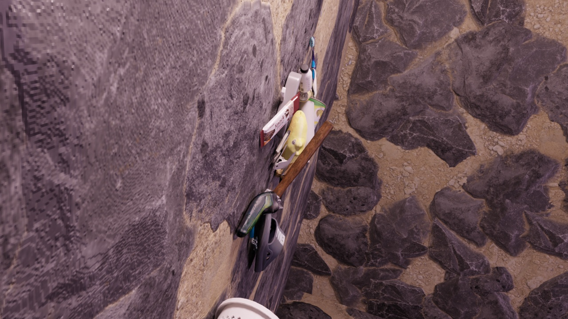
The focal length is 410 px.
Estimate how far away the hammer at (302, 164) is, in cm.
120.2
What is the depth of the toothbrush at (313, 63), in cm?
123.6
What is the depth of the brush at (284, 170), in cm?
131.6
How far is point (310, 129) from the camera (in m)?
1.27
